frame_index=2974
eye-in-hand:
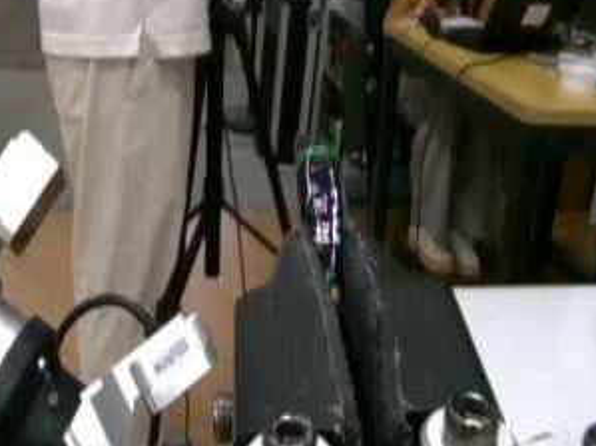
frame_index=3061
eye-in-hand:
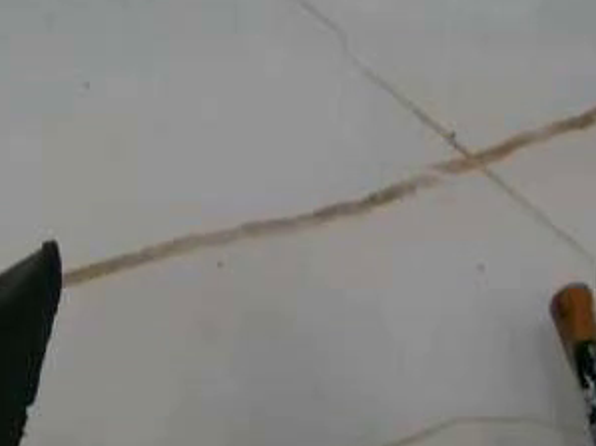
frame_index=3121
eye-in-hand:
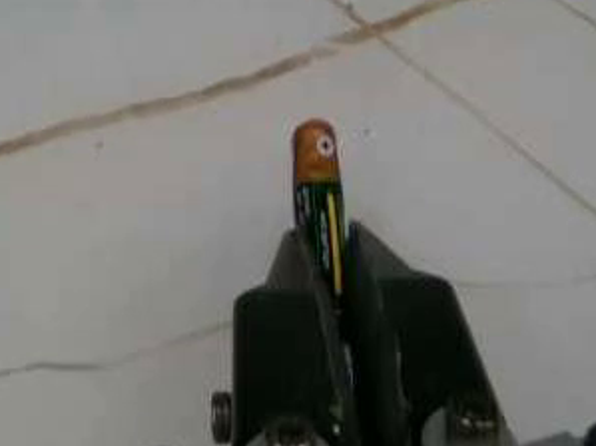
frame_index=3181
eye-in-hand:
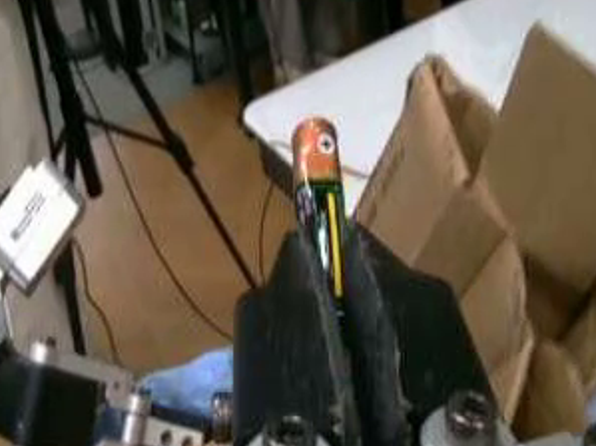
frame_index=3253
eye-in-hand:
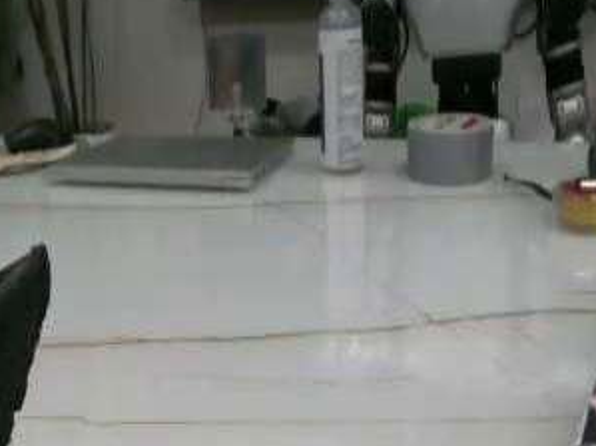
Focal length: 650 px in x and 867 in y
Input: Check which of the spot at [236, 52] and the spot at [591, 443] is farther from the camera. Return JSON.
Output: {"answer": "spot at [236, 52]"}
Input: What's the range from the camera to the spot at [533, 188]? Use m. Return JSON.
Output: {"answer_m": 0.7}
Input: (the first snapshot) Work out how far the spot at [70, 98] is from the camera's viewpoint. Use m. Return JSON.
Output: {"answer_m": 1.1}
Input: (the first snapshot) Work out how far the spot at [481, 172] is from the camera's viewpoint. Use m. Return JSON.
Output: {"answer_m": 2.3}
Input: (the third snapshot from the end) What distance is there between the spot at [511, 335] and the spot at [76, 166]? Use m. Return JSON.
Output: {"answer_m": 0.1}
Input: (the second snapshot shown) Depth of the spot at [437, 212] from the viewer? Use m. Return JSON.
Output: {"answer_m": 0.2}
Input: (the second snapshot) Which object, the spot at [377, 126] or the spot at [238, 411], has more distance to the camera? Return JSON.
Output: {"answer": "spot at [377, 126]"}
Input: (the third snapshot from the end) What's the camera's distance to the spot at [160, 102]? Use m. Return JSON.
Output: {"answer_m": 0.2}
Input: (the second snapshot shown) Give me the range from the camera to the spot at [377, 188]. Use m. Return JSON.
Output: {"answer_m": 0.2}
